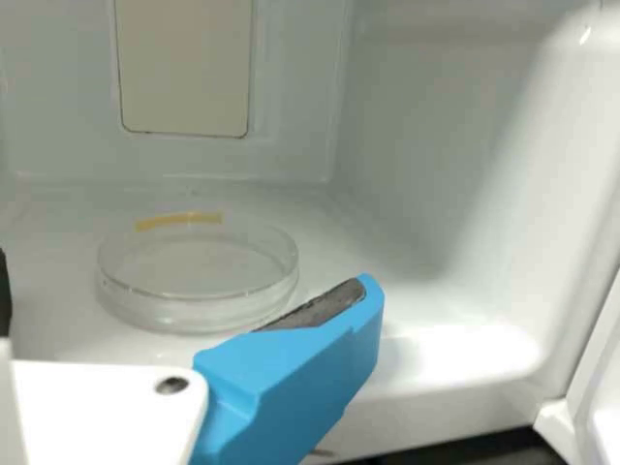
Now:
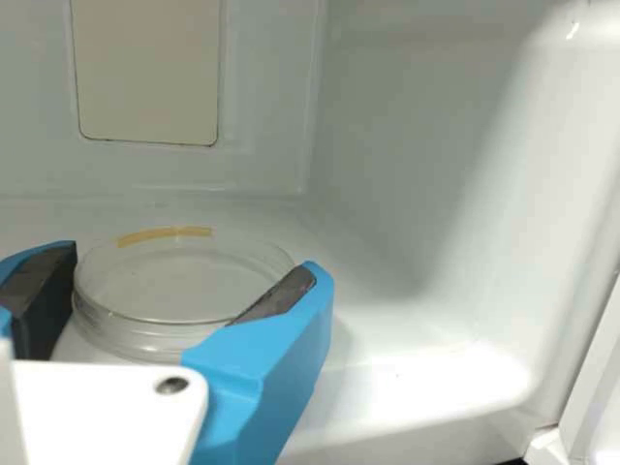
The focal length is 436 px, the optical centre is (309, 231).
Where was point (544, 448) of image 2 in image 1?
[553, 416]
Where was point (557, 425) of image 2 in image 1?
[565, 396]
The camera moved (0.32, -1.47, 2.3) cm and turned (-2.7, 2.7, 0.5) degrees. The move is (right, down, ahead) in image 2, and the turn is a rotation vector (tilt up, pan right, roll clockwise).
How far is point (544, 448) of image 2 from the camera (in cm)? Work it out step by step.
In image 1: (553, 416)
Lens distortion: small
With the camera's turn undone = (553, 416) rotated by (2.7, -2.7, -0.5) degrees = (524, 386)
Disparity in y = 386 - 448 = -62 px
Pixels from centre = 386 - 231 = 155 px
Depth = (focal length · move down - pixels from centre · move ahead) / disparity = (436 · (-1.47) - 155 · 2.3) / (-62) = (-640.92 - 356.5) / (-62) = -997.42 / (-62) = 16.1 cm
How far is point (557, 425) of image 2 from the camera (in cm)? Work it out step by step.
In image 1: (565, 396)
Lens distortion: small
With the camera's turn undone = (565, 396) rotated by (2.7, -2.7, -0.5) degrees = (536, 367)
Disparity in y = 367 - 425 = -58 px
Pixels from centre = 367 - 231 = 136 px
Depth = (focal length · move down - pixels from centre · move ahead) / disparity = (436 · (-1.47) - 136 · 2.3) / (-58) = (-640.92 - 312.8) / (-58) = -953.72 / (-58) = 16.4 cm
